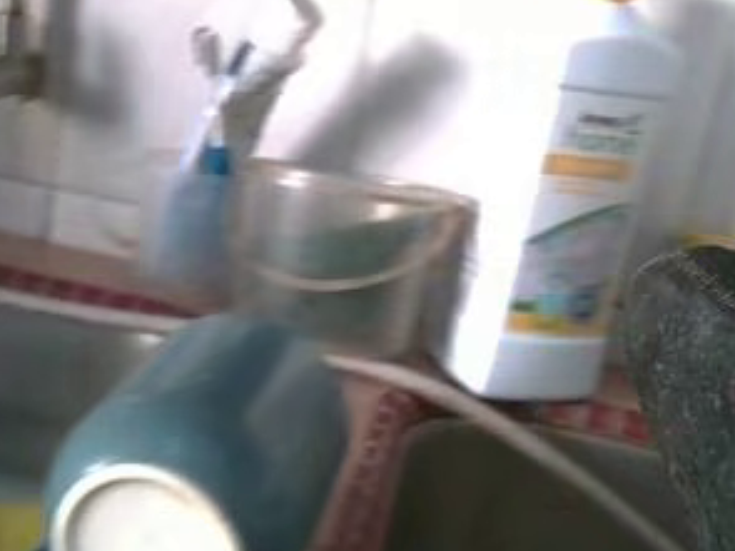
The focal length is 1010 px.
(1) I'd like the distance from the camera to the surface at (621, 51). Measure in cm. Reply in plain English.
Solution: In this image, the depth of the surface at (621, 51) is roughly 48.2 cm.
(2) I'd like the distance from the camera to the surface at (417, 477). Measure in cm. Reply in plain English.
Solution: In this image, the depth of the surface at (417, 477) is roughly 51.5 cm.
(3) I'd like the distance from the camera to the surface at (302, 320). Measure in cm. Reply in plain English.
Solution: In this image, the depth of the surface at (302, 320) is roughly 51.1 cm.
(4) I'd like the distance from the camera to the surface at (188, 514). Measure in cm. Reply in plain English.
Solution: In this image, the depth of the surface at (188, 514) is roughly 26.9 cm.
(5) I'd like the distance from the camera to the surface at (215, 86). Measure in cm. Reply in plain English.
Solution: In this image, the depth of the surface at (215, 86) is roughly 52.0 cm.
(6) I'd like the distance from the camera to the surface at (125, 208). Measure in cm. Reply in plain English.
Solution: In this image, the depth of the surface at (125, 208) is roughly 63.0 cm.
